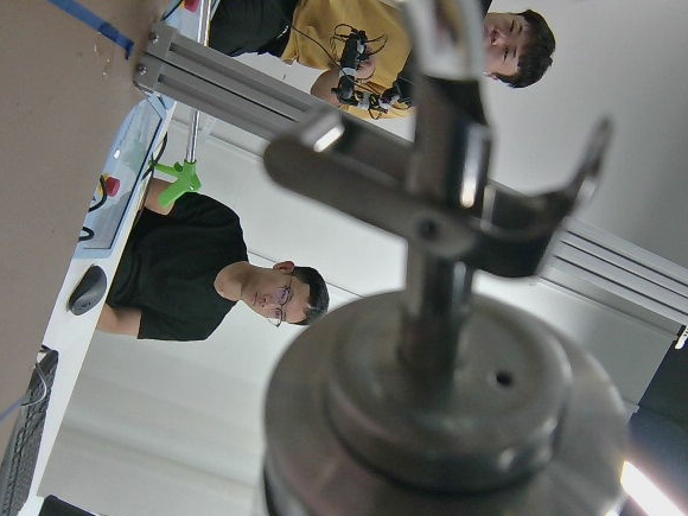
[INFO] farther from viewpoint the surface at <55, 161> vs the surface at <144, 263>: The surface at <144, 263>.
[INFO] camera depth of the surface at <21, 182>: 42.0 centimetres.
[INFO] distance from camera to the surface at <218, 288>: 172.4 centimetres.
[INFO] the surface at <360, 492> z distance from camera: 11.9 centimetres.
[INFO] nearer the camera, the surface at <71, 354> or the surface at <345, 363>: The surface at <345, 363>.
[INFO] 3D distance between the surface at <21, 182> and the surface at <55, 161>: 5.2 centimetres.
